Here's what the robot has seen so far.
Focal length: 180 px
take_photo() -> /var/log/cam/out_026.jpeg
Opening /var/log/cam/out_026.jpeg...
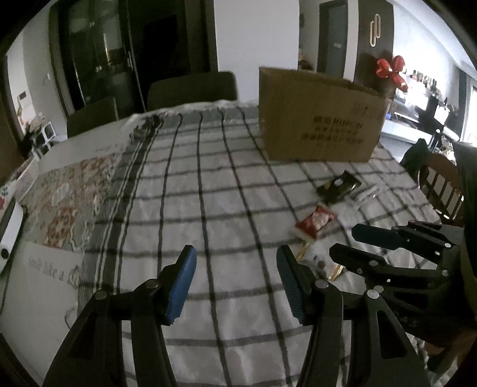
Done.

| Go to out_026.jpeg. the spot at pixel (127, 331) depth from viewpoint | 13 cm |
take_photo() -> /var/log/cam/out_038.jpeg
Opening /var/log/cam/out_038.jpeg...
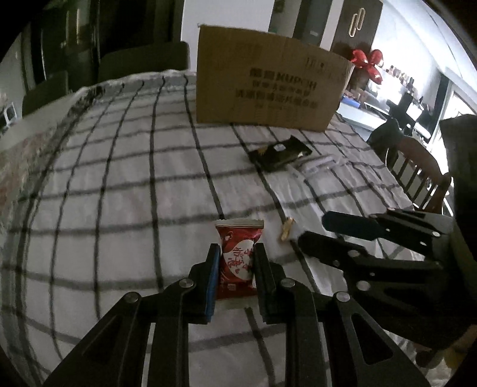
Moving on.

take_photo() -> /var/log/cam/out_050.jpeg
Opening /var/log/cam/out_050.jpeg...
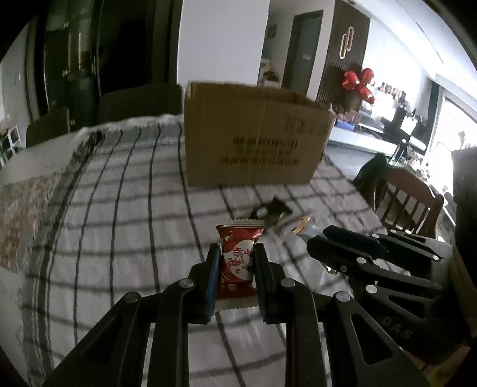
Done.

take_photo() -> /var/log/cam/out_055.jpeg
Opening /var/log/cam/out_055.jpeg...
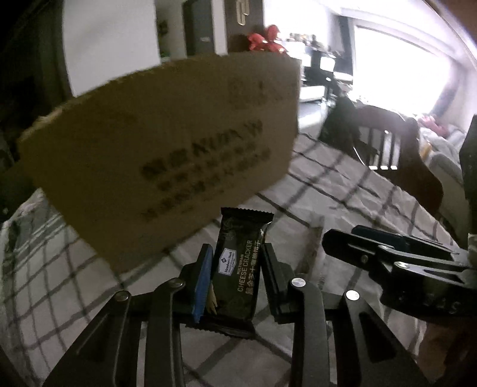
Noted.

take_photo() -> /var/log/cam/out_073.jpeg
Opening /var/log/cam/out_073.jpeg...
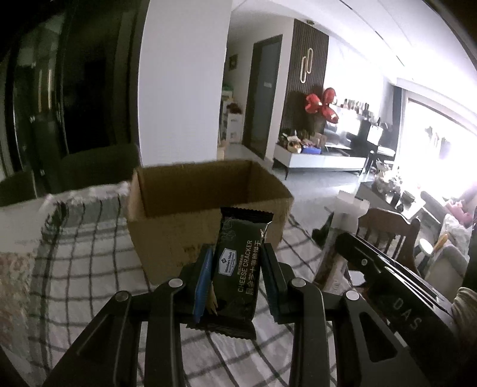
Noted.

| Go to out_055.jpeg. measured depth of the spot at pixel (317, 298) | 6 cm |
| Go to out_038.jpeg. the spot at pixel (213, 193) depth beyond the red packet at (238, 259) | 7 cm |
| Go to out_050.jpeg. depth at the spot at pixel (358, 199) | 33 cm |
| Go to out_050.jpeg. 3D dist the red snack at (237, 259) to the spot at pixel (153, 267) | 14 cm |
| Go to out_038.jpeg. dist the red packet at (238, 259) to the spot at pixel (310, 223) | 10 cm |
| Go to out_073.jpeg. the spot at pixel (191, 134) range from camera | 126 cm |
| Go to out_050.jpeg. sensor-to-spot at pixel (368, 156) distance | 244 cm |
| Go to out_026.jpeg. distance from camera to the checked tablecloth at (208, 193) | 27 cm |
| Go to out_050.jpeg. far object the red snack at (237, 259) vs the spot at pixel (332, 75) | the spot at pixel (332, 75) |
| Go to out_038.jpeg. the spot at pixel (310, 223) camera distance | 17 cm |
